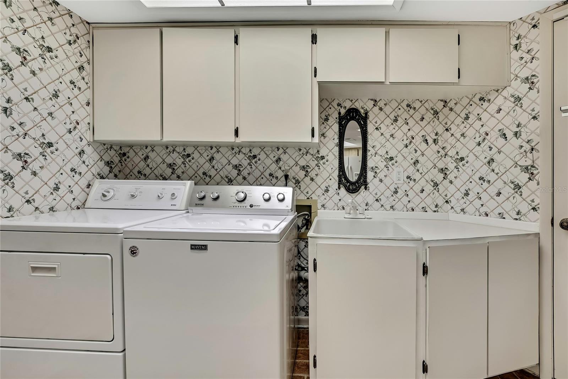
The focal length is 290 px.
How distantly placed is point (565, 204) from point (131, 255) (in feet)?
7.47

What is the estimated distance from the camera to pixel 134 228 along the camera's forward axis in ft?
4.46

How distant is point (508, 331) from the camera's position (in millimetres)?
1594

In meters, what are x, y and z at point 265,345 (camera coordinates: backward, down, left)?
(-1.32, 0.70, 0.09)

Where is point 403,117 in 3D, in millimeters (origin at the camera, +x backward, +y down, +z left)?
(-2246, -545, -910)

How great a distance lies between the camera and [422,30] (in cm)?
184

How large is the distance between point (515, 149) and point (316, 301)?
60.0 inches

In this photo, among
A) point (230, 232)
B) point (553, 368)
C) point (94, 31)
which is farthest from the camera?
point (94, 31)

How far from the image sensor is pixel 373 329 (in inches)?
58.8

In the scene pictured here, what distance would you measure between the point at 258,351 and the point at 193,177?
1.43 m

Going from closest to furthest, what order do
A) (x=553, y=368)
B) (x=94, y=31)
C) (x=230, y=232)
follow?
(x=230, y=232) < (x=553, y=368) < (x=94, y=31)

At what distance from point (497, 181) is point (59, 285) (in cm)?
252

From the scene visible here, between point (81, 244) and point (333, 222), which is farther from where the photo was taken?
point (333, 222)

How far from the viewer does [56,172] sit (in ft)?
5.82

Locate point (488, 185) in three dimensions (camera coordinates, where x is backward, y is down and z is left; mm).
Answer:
(-1956, -25, -1355)

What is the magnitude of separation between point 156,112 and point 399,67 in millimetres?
1573

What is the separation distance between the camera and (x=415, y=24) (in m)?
1.85

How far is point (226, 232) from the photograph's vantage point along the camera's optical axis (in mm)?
1323

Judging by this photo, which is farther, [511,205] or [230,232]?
[511,205]

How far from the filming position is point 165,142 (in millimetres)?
2021

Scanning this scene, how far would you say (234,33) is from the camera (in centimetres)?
190

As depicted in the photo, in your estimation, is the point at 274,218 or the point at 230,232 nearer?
the point at 230,232

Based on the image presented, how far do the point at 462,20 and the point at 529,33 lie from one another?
39 centimetres
